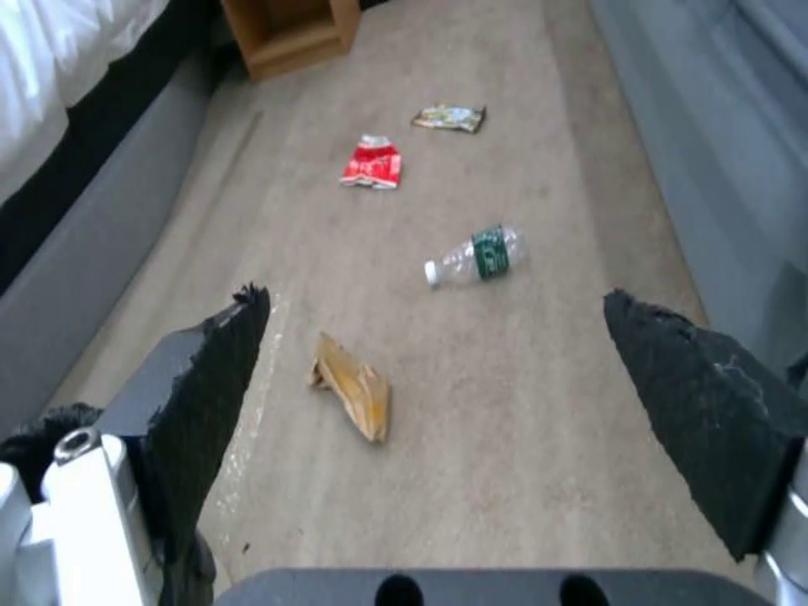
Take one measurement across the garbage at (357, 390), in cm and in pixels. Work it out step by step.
Actual size ~ 15.5 cm
Opposite edges: (316, 351), (387, 419)
Size in the image = sqrt((387 - 316)**2 + (419 - 351)**2) = 98 px
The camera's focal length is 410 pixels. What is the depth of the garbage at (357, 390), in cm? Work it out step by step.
Distance from the camera = focal length * actual size / size in the image = 410 * 15.5 / 98 = 64.8 cm
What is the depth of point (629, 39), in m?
0.785
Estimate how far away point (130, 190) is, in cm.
107.2
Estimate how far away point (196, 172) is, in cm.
130.2
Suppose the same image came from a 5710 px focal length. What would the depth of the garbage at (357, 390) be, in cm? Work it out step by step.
Distance from the camera = focal length * actual size / size in the image = 5710 * 15.5 / 98 = 903.1 cm
